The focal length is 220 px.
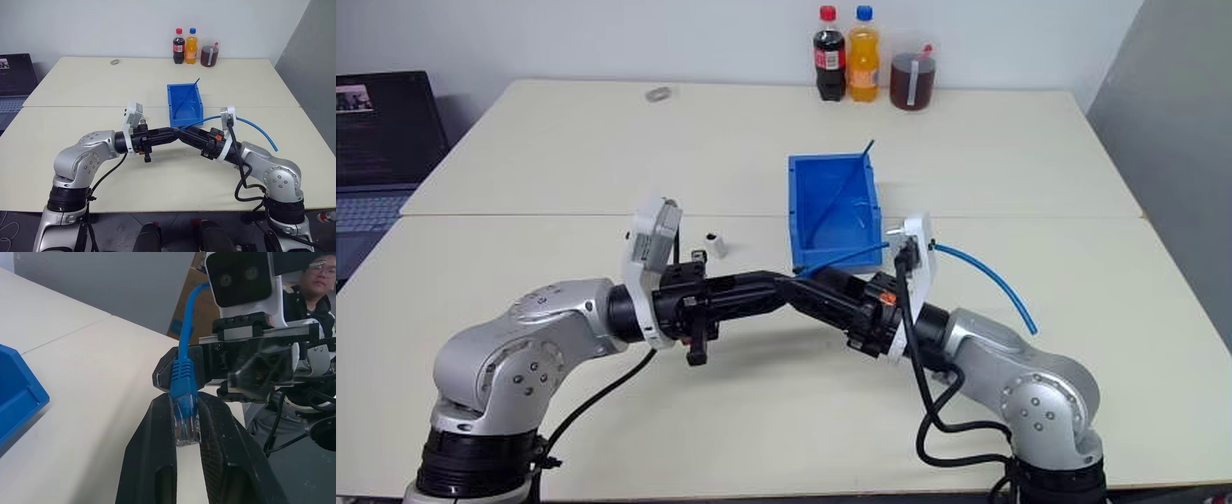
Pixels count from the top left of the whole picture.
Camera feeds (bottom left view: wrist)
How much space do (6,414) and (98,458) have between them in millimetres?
112

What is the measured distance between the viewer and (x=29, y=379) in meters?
0.231

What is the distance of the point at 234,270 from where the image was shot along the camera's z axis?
0.144 m

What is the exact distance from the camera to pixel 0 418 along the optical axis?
19.1 cm

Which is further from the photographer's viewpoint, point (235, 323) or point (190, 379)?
point (235, 323)

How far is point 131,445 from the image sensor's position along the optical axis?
6.8cm

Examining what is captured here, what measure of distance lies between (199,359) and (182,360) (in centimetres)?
5.1

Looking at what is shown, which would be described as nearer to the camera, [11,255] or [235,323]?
[235,323]

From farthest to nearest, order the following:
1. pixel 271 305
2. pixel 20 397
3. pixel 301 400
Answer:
pixel 301 400 > pixel 20 397 > pixel 271 305

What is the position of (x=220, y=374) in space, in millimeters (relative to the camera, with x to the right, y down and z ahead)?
(41, -3, 170)

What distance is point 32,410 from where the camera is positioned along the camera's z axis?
0.230 metres

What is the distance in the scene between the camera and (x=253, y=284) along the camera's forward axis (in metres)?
0.147

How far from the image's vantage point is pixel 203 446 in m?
0.078

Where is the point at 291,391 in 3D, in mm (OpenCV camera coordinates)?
(174, 18, 305)

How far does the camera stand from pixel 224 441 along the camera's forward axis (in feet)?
0.206

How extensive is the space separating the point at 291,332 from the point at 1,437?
0.245 metres

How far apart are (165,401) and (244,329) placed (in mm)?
100
